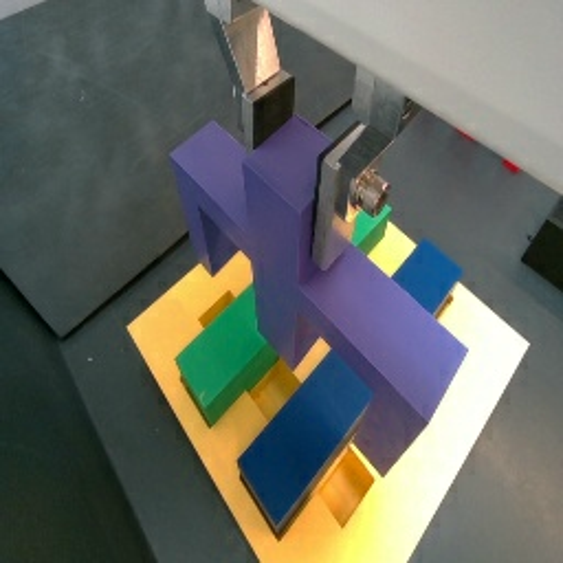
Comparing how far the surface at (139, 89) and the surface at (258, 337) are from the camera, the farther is the surface at (139, 89).
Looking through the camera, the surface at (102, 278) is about 34.9 centimetres away.
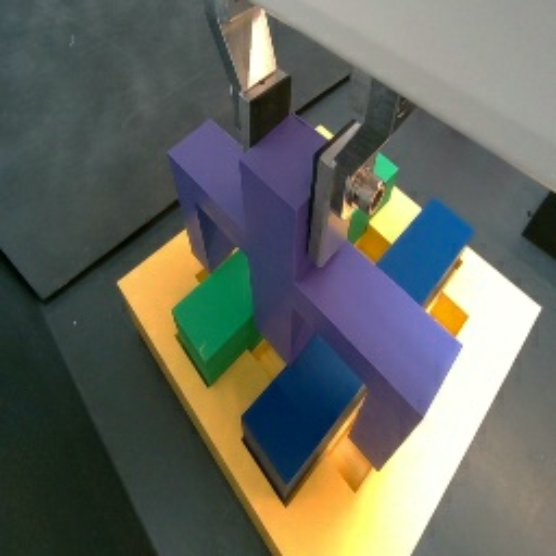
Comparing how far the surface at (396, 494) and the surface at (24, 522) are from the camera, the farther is the surface at (396, 494).
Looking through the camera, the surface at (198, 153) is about 18.4 centimetres away.
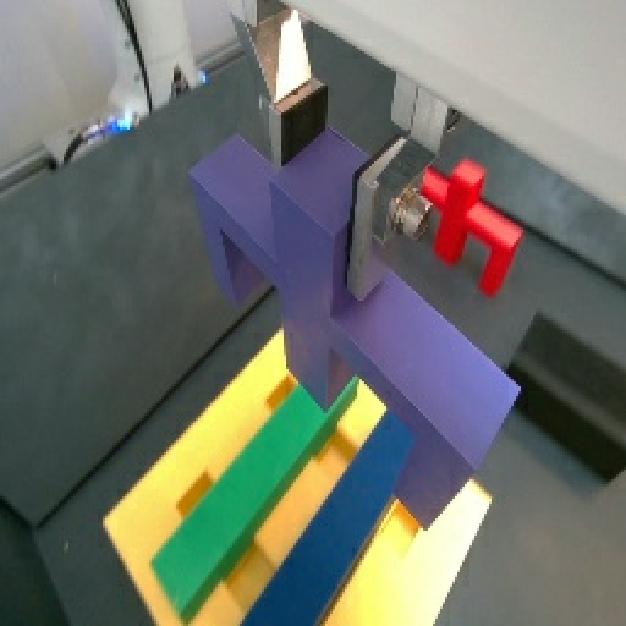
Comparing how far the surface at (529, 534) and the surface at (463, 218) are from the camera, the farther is the surface at (463, 218).
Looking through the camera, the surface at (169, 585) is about 26.5 centimetres away.
